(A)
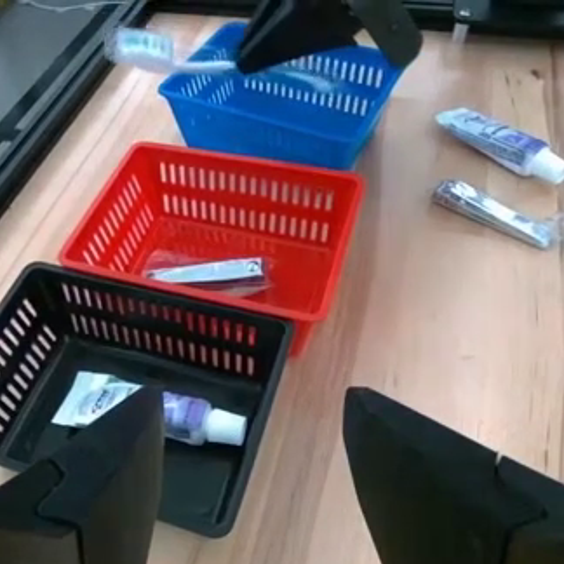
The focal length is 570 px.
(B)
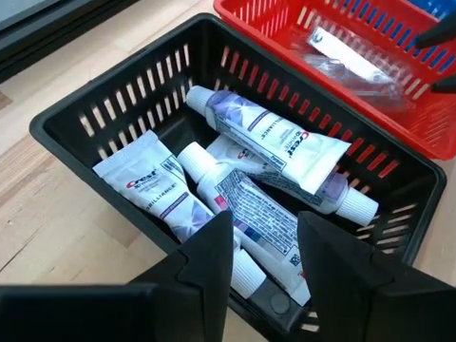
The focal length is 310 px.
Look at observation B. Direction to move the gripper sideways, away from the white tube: left.
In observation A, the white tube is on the right.
